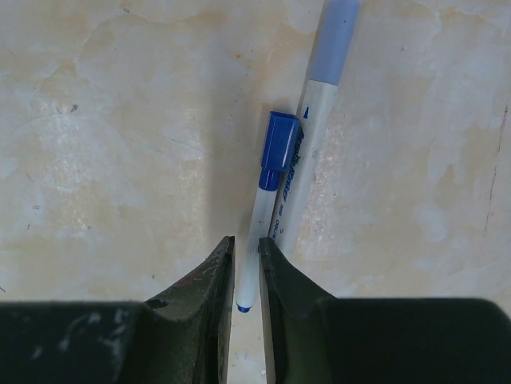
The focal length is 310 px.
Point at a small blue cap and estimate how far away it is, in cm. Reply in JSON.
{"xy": [283, 126], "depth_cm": 12.7}
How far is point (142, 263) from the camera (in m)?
0.16
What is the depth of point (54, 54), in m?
0.13
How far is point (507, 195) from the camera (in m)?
0.16
